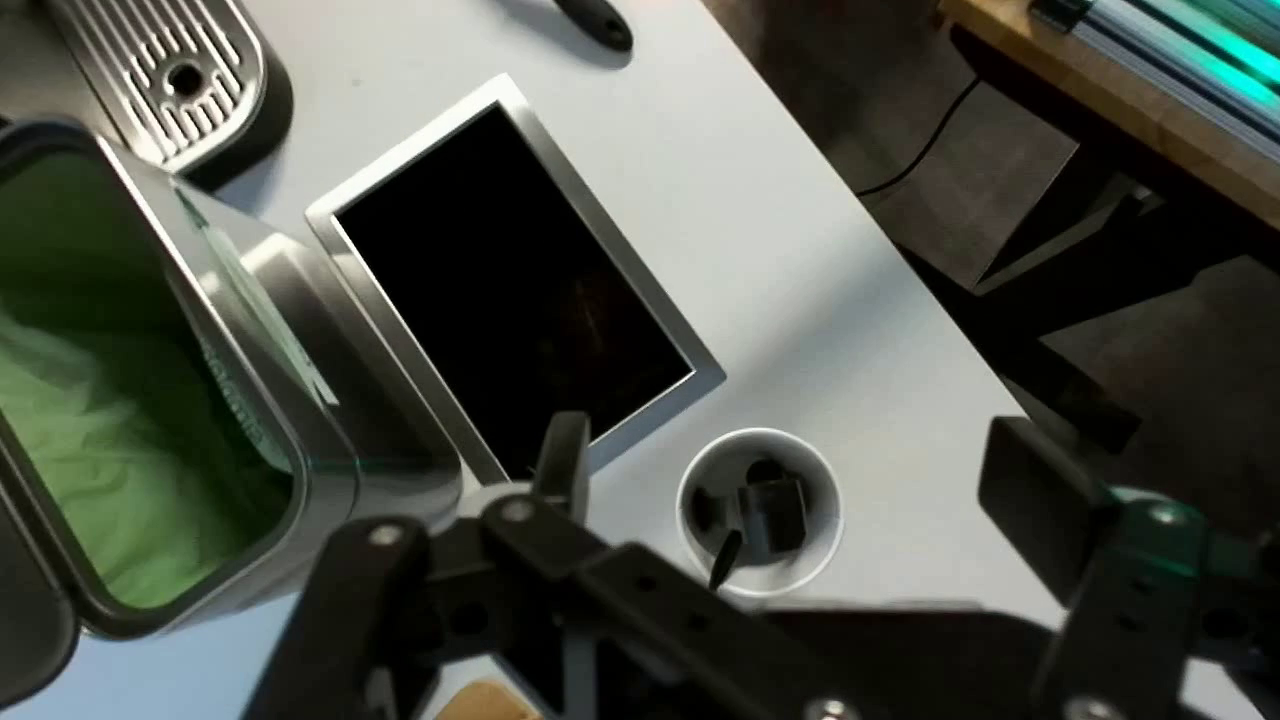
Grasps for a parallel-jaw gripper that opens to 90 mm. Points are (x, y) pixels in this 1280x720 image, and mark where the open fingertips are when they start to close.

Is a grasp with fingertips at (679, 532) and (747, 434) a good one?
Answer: No

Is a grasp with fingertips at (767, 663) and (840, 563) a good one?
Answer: No

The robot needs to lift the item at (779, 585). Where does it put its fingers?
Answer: [[694, 439], [845, 496]]

